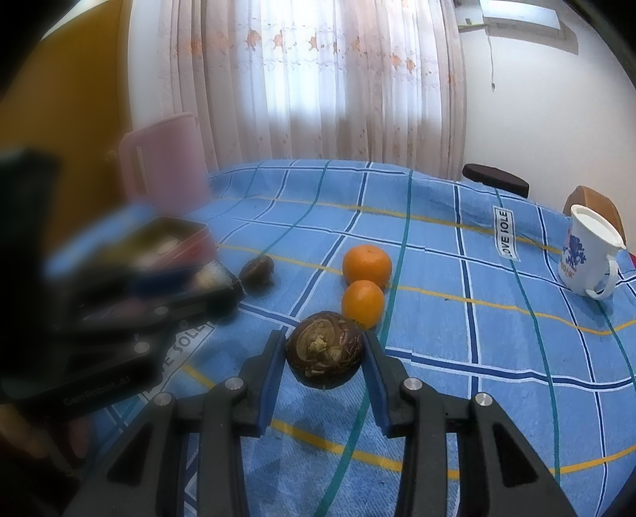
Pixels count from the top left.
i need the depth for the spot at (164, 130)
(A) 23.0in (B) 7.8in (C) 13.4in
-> C
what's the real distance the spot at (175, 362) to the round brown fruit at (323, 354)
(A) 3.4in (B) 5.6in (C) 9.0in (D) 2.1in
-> B
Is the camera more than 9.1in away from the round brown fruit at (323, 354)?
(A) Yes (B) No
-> B
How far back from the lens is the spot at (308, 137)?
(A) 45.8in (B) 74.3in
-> A
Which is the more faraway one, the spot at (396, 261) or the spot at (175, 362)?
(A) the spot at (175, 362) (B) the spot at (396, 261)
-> B
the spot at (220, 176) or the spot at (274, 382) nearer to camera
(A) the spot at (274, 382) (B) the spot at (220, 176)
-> A
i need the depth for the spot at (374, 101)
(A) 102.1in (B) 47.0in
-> B
